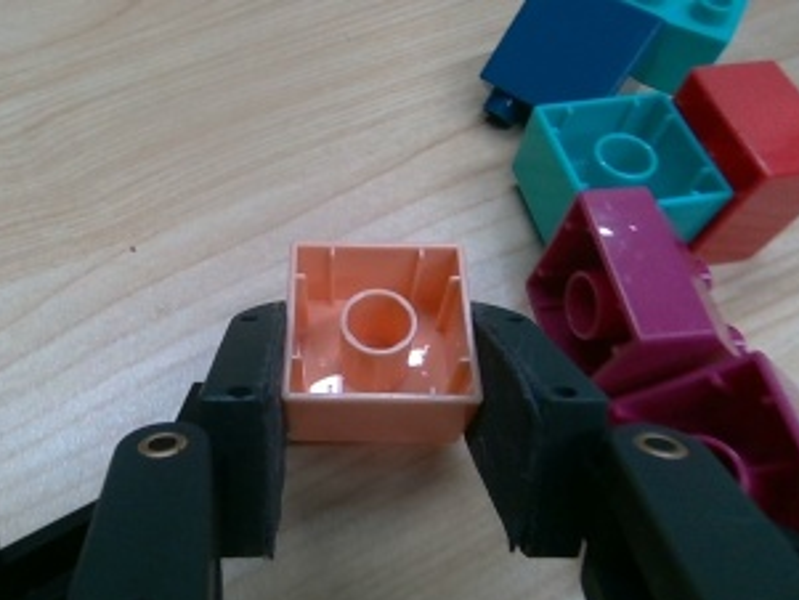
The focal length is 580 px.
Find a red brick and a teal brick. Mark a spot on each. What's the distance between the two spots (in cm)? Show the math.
Red brick: at (763, 142), depth ~ 11.2 cm
Teal brick: at (625, 157), depth ~ 12.8 cm
Difference in the image plane ~ 1.9 cm
Depth difference = 12.8 - 11.2 = 1.6 cm
Total distance = sqrt(difference in the image plane**2 + depth difference**2) = sqrt(1.9**2 + 1.6**2) = 2.5 cm
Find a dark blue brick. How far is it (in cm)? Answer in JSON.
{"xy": [564, 46], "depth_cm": 13.9}
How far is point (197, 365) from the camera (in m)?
0.123
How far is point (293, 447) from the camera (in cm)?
11.0
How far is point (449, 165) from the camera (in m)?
0.150
